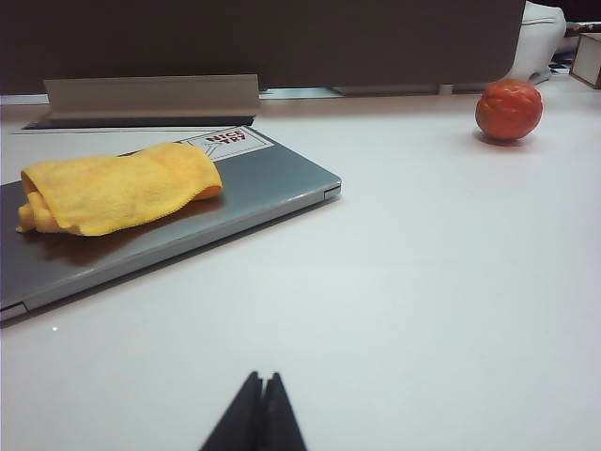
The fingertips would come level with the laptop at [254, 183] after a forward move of 13.2 inches.
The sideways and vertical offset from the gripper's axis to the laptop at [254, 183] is 2.0 inches to the left and 4.5 inches down.
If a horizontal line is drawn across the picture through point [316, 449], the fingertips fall above it.
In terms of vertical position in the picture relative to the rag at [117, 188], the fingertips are further down.
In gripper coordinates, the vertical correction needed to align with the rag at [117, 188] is 3.4 inches down.
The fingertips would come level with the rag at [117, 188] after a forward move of 10.5 inches.
